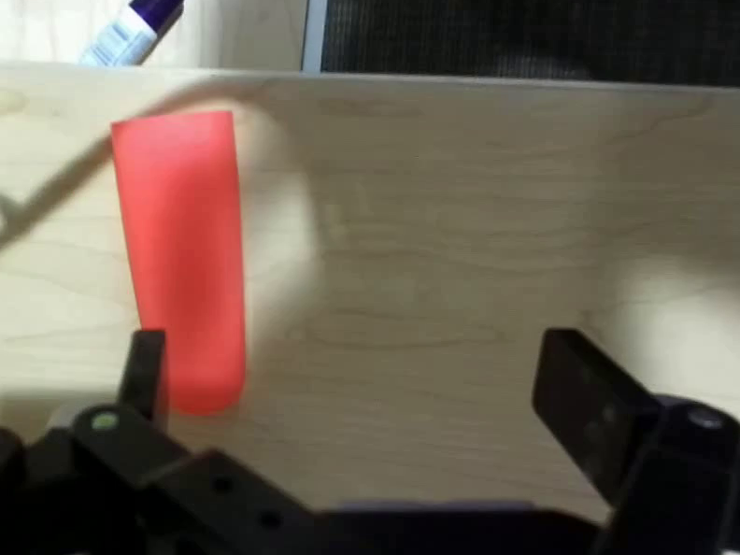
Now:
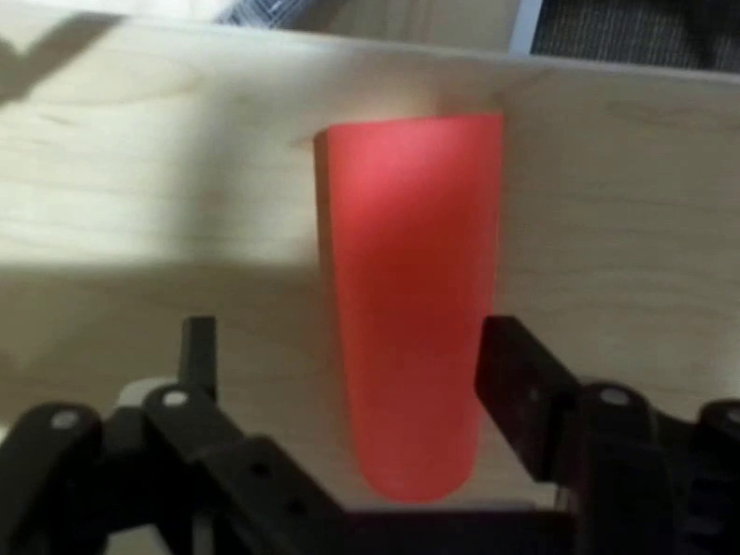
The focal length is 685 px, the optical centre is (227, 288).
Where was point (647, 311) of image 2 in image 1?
[376, 255]
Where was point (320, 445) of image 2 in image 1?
hidden
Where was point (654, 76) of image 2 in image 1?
[349, 79]
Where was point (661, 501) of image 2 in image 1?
on the gripper
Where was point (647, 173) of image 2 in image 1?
[357, 150]
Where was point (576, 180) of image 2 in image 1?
[306, 159]
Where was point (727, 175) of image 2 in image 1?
[415, 148]
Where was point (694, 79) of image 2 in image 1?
[378, 80]
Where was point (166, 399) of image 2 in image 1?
on the gripper
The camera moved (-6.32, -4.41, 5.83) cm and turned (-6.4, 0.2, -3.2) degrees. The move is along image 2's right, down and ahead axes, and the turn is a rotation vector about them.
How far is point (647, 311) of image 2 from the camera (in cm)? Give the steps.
Same point in image 1: (376, 255)
Lens distortion: small
Corrected for the turn = (376, 255) rotated by (6.4, -0.2, 3.2) degrees = (379, 186)
Parallax in x = 379 - 647 = -268 px
Pixels from centre = 379 - 227 = 152 px
Depth = (focal length * move right - pixels from centre * move ahead) / parallax = (685 * (-6.32) - 152 * 5.83) / (-268) = (-4329.2 - 886.16) / (-268) = -5215.36 / (-268) = 19.5 cm
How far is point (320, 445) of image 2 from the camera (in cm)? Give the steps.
Same point in image 1: hidden, so can't triangulate
Depth by eye: about 21.1 cm
